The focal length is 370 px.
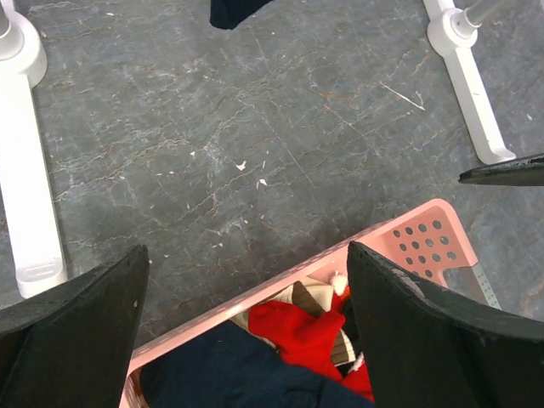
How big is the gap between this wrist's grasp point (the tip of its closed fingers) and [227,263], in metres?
0.17

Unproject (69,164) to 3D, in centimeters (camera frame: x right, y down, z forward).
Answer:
(-16.0, -3.1, 28.0)

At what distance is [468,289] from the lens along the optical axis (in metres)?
0.33

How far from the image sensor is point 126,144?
0.30m

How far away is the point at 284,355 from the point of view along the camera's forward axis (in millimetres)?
275

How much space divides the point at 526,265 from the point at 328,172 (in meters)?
0.30

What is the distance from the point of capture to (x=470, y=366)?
2.61 inches

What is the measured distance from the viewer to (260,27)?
0.38m

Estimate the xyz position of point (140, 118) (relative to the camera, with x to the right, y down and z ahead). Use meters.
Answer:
(-0.114, -0.074, 0.311)

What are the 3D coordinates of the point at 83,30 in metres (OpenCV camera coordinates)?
(-0.163, -0.150, 0.307)

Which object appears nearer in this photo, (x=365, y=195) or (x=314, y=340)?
(x=314, y=340)

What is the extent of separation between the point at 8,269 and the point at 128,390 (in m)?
0.12

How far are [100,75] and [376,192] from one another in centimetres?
29.1

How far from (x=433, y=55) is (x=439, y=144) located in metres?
0.12

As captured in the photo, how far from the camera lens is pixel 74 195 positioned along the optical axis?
27.7cm

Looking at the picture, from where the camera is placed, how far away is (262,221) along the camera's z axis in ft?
1.11

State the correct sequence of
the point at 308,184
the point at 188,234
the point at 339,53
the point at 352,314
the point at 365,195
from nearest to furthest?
the point at 188,234 < the point at 352,314 < the point at 308,184 < the point at 365,195 < the point at 339,53

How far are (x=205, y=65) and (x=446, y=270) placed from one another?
0.962ft

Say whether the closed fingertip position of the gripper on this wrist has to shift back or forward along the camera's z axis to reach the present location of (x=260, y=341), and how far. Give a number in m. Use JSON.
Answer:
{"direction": "forward", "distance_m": 0.126}

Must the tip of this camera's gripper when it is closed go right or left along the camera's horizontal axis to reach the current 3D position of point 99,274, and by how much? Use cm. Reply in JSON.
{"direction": "left", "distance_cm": 4.0}

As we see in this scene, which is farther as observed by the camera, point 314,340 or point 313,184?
point 313,184

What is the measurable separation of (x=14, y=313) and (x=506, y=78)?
2.102 feet

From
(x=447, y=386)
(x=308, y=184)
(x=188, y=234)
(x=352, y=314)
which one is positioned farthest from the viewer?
(x=308, y=184)

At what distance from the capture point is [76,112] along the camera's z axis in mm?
290

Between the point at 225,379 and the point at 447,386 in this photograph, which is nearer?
the point at 447,386

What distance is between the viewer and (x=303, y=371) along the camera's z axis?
0.939ft

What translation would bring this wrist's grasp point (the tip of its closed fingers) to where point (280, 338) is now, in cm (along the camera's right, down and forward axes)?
(1.6, 7.8, 11.5)
